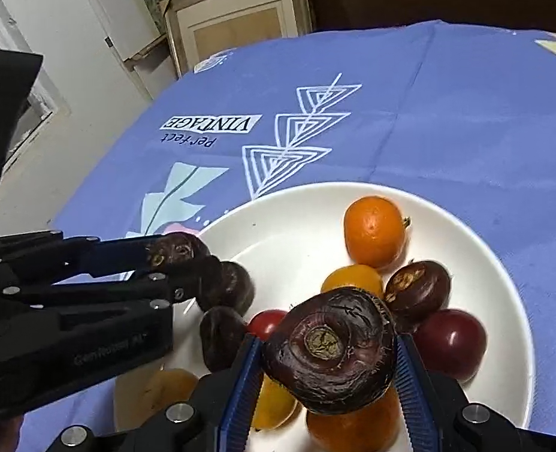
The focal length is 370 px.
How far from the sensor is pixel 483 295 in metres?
0.177

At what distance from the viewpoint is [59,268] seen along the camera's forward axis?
166 mm

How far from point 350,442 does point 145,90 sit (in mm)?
1526

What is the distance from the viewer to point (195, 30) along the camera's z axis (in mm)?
1249

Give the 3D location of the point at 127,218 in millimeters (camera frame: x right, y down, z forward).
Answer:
(-174, -10, 402)

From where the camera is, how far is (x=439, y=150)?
0.293 metres

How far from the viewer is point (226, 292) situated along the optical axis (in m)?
0.240

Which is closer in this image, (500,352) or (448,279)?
(500,352)

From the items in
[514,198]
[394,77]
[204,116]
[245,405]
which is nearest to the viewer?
[245,405]

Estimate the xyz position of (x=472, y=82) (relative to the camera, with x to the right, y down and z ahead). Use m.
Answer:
(0.203, -0.160, 0.338)

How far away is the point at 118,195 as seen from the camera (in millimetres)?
447

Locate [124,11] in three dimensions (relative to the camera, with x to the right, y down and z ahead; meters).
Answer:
(-0.633, -0.842, 1.192)

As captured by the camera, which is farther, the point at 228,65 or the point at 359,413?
the point at 228,65

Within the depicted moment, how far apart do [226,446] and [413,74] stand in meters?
0.422

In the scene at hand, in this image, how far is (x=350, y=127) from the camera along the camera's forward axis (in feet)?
1.172

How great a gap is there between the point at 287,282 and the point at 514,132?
0.775ft

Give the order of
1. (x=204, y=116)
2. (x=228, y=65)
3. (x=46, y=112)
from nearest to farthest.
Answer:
(x=204, y=116), (x=228, y=65), (x=46, y=112)

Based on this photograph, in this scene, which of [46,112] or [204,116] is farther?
[46,112]

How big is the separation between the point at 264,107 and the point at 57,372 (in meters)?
0.413

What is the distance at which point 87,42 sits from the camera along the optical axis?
3.700 ft

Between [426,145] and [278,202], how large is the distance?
144 mm

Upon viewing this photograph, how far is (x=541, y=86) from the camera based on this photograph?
0.296 meters

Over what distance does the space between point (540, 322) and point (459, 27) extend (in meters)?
0.435
